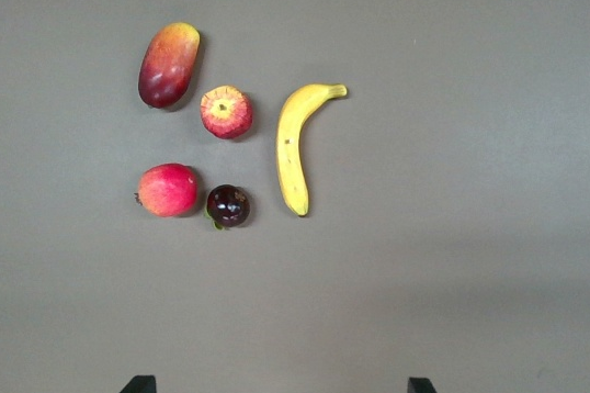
[request] Judging by the image, how wide do you think the fruit located at column 171, row 52 is?
[reply] About 6.3 cm.
[request] Between the fruit located at column 171, row 52 and the banana located at column 306, row 101, how far is it?
[reply] About 19.1 cm.
[request] Please tell me the depth of the banana located at column 306, row 101 as seen from the camera.
[reply] About 58.0 cm.
